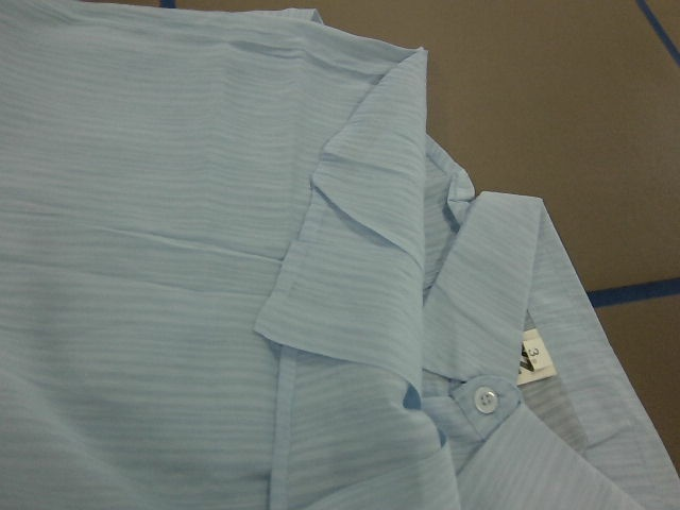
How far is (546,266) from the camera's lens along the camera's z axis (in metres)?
0.268

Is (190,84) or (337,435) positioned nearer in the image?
(337,435)

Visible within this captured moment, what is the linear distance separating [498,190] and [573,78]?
0.134 metres

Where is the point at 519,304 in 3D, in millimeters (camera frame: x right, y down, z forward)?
(91, 26, 252)

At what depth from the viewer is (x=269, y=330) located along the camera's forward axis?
8.45 inches

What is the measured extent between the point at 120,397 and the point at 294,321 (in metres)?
0.075

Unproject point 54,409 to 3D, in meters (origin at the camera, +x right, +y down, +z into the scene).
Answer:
(-0.108, 0.059, 0.185)

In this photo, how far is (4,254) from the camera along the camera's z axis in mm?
211

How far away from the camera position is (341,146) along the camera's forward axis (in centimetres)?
27.4

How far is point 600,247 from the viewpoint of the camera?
29.0 cm

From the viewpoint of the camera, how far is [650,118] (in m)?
0.356

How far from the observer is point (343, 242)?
0.246 metres

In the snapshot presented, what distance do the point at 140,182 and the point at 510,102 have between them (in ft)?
0.786

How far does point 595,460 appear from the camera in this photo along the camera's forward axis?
22.5 cm

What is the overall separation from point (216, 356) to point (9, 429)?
0.251 feet

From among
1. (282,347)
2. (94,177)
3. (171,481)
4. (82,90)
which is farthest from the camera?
(82,90)

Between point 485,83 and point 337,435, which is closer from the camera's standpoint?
point 337,435

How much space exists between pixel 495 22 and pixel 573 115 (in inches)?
3.69

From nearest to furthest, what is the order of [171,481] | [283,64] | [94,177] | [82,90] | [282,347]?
[171,481] → [282,347] → [94,177] → [82,90] → [283,64]

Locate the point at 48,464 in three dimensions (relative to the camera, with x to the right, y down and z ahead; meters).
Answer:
(-0.105, 0.076, 0.175)

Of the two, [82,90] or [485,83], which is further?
[485,83]

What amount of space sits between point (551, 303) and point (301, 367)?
13.9cm

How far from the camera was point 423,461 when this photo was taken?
20.3 centimetres
